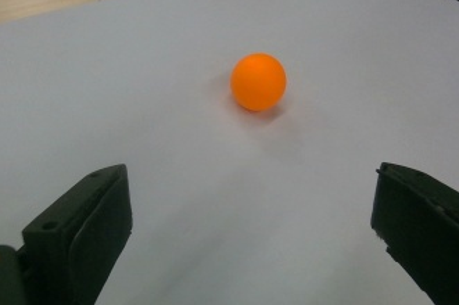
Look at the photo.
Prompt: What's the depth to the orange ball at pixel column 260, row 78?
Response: 20.2 centimetres

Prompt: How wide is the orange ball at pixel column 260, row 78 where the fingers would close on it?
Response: 3.8 centimetres

